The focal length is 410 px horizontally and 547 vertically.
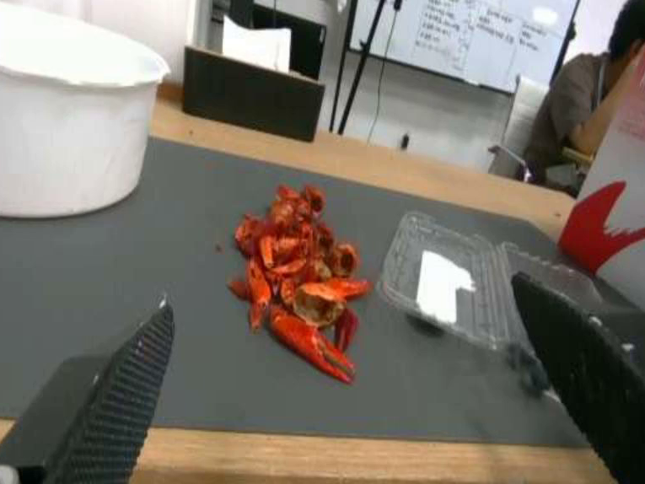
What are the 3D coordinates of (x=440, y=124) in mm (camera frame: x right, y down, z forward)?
(885, -662, 3178)

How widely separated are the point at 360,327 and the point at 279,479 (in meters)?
0.13

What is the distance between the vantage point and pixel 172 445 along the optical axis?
199 millimetres

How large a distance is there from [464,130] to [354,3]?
1223 millimetres

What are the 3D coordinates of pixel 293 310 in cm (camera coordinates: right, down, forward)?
(-2.1, 3.8, 29.7)

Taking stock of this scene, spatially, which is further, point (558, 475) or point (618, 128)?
point (618, 128)

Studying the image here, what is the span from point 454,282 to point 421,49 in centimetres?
256.4

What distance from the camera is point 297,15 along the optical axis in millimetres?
2649

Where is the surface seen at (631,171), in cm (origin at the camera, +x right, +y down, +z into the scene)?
(39.1, -6.6, 53.7)

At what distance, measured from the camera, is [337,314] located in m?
0.31

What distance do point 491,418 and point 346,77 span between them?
2.72 metres

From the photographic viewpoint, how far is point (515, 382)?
12.48 inches

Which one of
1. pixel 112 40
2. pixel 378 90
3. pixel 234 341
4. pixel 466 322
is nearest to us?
pixel 234 341

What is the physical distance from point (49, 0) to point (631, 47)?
6.626 ft

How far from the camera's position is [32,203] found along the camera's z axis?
0.30 m

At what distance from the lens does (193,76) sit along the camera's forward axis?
0.65 m

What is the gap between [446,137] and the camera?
3229 mm

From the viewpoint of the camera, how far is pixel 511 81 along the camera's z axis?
294.6cm

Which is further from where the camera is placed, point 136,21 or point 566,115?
point 566,115

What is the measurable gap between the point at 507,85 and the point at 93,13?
287.5 centimetres

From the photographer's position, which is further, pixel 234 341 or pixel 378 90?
pixel 378 90

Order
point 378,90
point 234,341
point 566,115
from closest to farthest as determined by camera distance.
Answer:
point 234,341, point 566,115, point 378,90

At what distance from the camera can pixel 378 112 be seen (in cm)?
304.5
